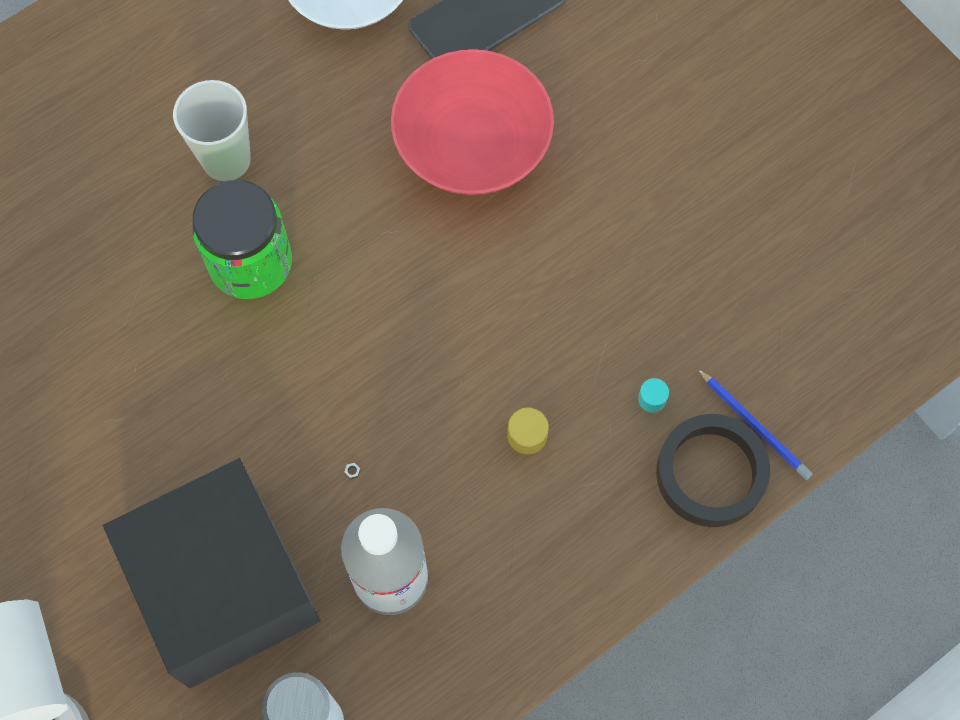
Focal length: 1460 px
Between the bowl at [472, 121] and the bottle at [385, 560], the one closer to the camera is the bottle.
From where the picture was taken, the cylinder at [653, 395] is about 1.3 m away.
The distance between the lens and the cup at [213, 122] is 1.4 m.
